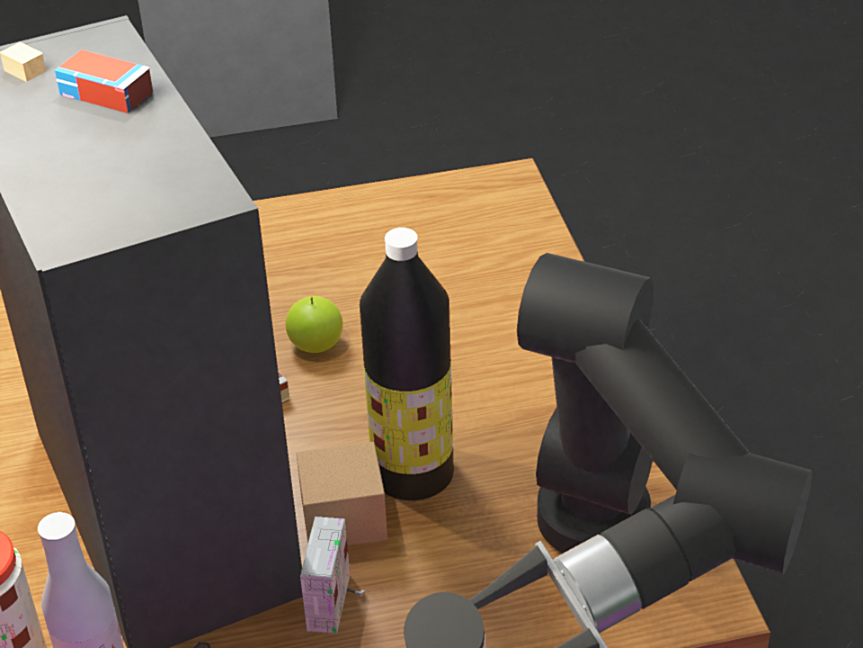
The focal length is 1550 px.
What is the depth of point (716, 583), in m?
1.525
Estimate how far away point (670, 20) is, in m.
3.851
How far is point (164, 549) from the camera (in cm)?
140.3
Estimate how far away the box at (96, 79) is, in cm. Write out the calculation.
Physical size ≈ 8.3 cm
Edge pixels: (57, 69), (150, 93)
Apparent size = √((150 - 57)² + (93 - 69)²) = 96 px
Distance = focal length · physical size / apparent size = 1550 · 8.3 / 96 = 134.0 cm
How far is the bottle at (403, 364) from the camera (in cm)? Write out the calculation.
Physical size ≈ 8.5 cm
Edge pixels: (364, 366), (451, 362)
Apparent size = √((451 - 364)² + (366 - 362)²) = 87 px
Distance = focal length · physical size / apparent size = 1550 · 8.5 / 87 = 151.4 cm
